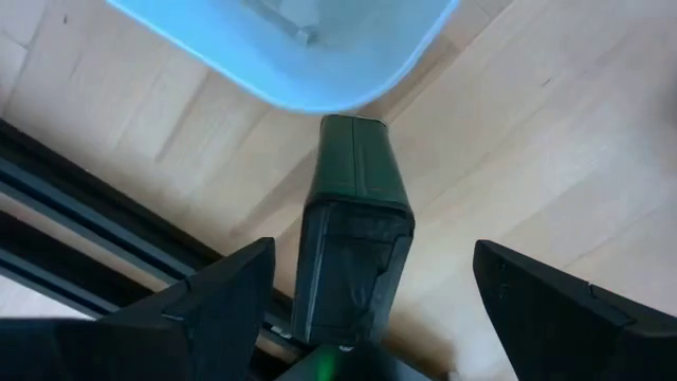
Input: Quick one: depth of pixel [355, 255]? Answer in a sentence.
Output: The estimated depth of pixel [355, 255] from the camera is 0.097 m.
Input: Quick one: depth of the dark upright block located at [354, 192]? Answer in a sentence.
Output: The estimated depth of the dark upright block located at [354, 192] from the camera is 0.095 m.
Input: Quick one: depth of pixel [48, 150]? Answer in a sentence.
Output: The estimated depth of pixel [48, 150] from the camera is 0.169 m.
Input: Quick one: depth of pixel [197, 141]? Answer in a sentence.
Output: The estimated depth of pixel [197, 141] from the camera is 0.168 m.
Input: Quick one: depth of pixel [644, 197]? Answer in a sentence.
Output: The estimated depth of pixel [644, 197] from the camera is 0.181 m.
Input: Quick one: depth of pixel [470, 316]? Answer in a sentence.
Output: The estimated depth of pixel [470, 316] from the camera is 0.226 m.
